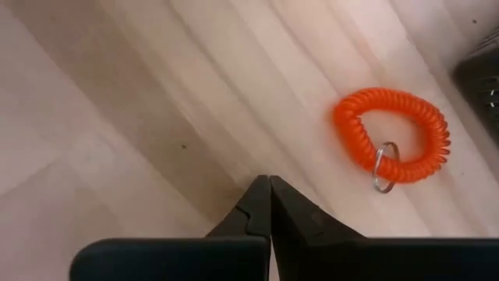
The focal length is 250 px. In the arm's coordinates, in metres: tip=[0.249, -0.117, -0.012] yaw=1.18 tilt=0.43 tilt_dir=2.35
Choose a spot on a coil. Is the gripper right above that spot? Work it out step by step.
Coil: at (395, 101)
Going straight down, the gripper lands at: (269, 183)
Offset right in the image ~ 0.061 m
Offset up in the image ~ 0.038 m
Image right, in the arm's axes = (cos(yaw), sin(yaw)) = (cos(1.18), sin(1.18)) = (0.381, 0.925)
Image up, in the arm's axes = (-sin(yaw), cos(yaw)) = (-0.925, 0.381)
Move = offset right * image right + offset up * image up = 0.061 * (0.381, 0.925) + 0.038 * (-0.925, 0.381) = (-0.012, 0.071) m
Goal = tip + move = (0.249, -0.117) + (-0.012, 0.071) = (0.237, -0.046) m
Length of the move = sqrt((-0.012)**2 + 0.071**2) = 0.072 m
Lined up (within 0.02 m)? 0.072 >= 0.02, so no
